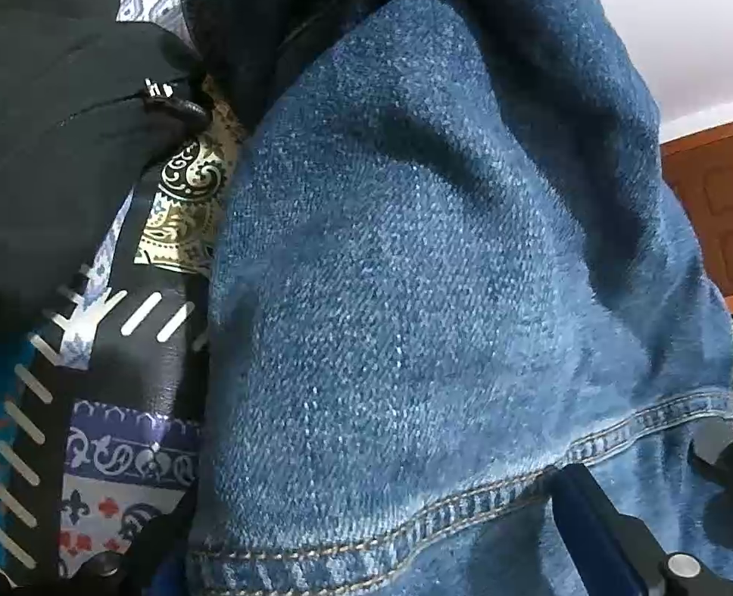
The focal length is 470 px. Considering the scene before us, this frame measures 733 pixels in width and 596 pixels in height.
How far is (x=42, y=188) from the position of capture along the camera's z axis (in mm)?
96

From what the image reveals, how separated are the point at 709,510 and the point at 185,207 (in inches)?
8.94

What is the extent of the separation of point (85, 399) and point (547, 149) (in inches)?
5.23

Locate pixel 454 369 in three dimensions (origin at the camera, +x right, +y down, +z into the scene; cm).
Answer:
(1.7, 1.4, 8.7)

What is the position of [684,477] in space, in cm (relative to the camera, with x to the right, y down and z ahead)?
(12.2, 6.6, 13.8)

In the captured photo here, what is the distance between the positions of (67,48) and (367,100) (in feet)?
0.344

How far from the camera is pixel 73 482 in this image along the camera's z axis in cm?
9.5

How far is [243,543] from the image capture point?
0.230ft

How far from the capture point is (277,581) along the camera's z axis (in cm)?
6.9

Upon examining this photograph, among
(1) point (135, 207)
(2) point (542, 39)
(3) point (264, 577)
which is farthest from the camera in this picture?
(1) point (135, 207)

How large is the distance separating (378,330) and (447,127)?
0.142 feet

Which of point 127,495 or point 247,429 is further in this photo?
point 127,495

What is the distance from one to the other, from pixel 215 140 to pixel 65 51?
6.5cm

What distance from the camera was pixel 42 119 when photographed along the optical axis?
96mm

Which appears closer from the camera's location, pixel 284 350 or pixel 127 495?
pixel 284 350

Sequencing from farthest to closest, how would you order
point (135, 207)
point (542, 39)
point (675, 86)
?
point (675, 86) > point (135, 207) > point (542, 39)

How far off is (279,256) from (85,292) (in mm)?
71

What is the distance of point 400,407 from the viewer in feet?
0.266

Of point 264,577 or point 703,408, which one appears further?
point 703,408

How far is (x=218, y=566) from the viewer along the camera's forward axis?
0.229 ft

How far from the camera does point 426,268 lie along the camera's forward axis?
86 millimetres

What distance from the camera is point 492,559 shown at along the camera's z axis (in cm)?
9.6

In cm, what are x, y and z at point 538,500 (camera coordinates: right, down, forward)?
(4.4, 5.1, 10.5)
